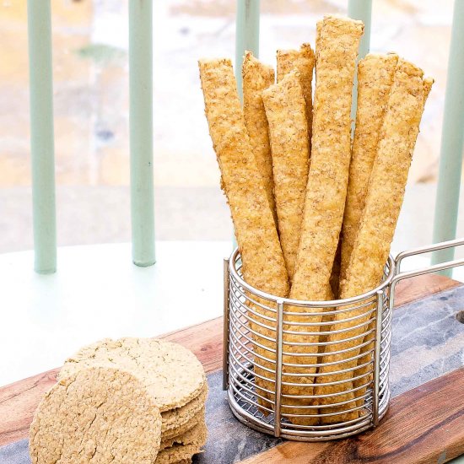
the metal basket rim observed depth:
57.9 cm
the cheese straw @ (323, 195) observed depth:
59.3 cm
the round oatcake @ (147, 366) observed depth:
60.4 cm
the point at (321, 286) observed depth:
59.4 cm
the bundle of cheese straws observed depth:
59.3 cm
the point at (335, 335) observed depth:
60.2 cm
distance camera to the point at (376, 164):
59.5 cm
